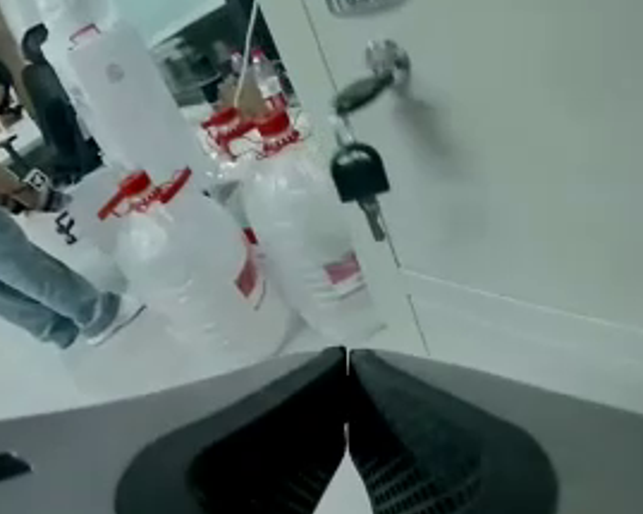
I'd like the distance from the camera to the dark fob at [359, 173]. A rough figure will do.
15cm.
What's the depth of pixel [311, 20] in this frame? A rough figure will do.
15cm.
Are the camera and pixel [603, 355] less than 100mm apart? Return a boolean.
False
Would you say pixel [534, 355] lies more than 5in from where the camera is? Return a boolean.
True
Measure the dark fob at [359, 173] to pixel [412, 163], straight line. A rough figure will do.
5cm.
